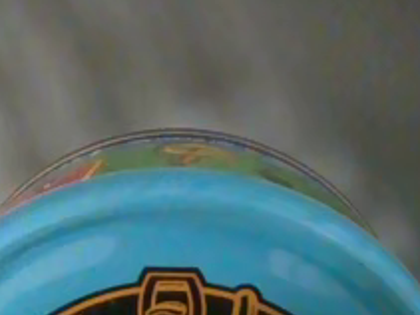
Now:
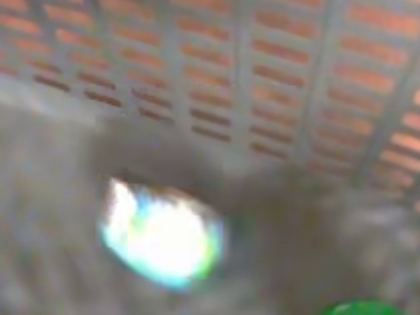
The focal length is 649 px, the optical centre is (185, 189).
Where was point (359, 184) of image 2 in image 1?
out of view
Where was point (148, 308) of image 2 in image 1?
hidden
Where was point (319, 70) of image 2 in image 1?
out of view
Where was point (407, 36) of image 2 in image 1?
out of view
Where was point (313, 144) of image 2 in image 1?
out of view
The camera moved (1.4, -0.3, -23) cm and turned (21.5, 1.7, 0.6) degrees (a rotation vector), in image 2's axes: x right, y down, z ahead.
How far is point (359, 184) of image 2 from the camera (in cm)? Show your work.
Match in image 1: out of view, so can't triangulate
Depth by eye ≈ 38.6 cm
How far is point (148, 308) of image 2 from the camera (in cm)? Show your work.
Match in image 1: hidden, so can't triangulate
Depth by eye ≈ 40.6 cm
